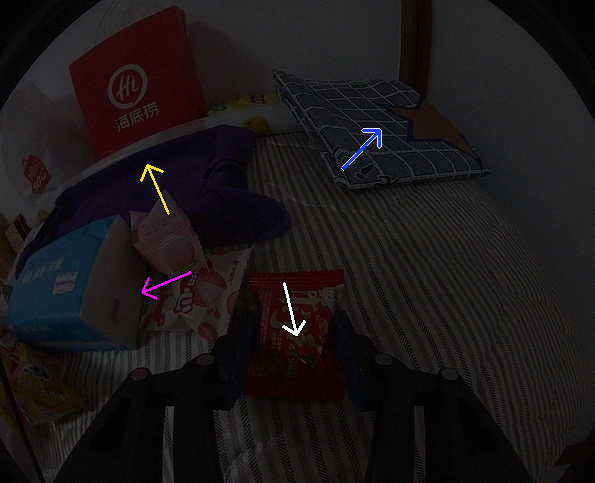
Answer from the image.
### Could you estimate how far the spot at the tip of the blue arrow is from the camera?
9.8 in

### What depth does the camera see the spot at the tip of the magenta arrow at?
5.8 in

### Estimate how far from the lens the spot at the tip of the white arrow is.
3.9 in

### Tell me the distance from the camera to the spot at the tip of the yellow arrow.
11.0 in

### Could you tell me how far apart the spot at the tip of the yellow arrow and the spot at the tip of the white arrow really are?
13.4 in

